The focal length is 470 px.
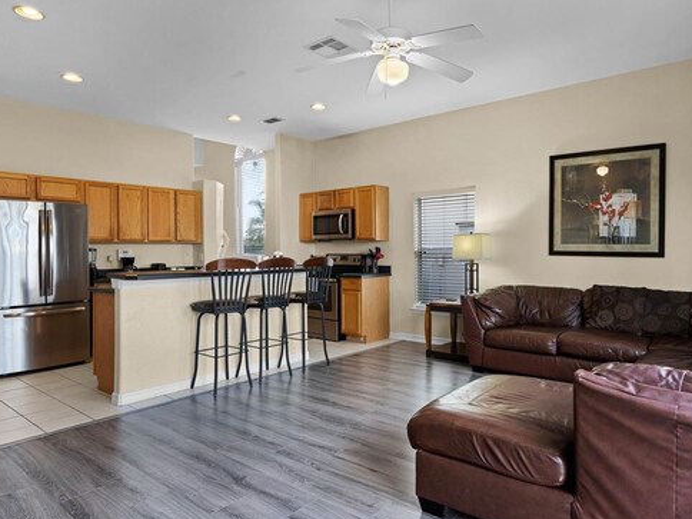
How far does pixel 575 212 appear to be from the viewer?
4.85 metres

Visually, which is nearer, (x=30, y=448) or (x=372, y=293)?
(x=30, y=448)

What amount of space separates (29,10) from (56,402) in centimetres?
305

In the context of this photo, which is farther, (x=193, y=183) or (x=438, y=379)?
(x=193, y=183)

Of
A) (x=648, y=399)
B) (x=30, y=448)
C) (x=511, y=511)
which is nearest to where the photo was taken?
(x=648, y=399)

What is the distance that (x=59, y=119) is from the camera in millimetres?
6028

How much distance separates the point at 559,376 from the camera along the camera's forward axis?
411cm

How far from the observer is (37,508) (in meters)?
2.47

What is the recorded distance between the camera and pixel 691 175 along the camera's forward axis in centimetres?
413

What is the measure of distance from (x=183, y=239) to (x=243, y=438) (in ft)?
14.4

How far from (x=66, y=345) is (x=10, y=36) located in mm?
3105

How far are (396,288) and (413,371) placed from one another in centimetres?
194

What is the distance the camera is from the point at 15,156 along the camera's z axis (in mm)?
5722

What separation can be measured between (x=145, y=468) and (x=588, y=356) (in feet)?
11.3

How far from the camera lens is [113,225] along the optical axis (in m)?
6.31

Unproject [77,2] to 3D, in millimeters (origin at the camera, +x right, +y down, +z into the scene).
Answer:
(-1858, -1798, 3356)

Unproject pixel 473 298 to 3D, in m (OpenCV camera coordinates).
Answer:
(1.33, 0.40, 4.75)

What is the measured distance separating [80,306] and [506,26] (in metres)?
5.22

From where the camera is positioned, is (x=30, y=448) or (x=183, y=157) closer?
(x=30, y=448)

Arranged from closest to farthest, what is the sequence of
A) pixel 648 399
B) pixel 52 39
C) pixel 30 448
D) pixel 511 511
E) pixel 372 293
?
pixel 648 399, pixel 511 511, pixel 30 448, pixel 52 39, pixel 372 293

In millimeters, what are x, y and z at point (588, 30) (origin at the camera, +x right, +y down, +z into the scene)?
(1949, -1837, 3575)

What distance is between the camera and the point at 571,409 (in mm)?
2228

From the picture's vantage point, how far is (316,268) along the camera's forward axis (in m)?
5.15
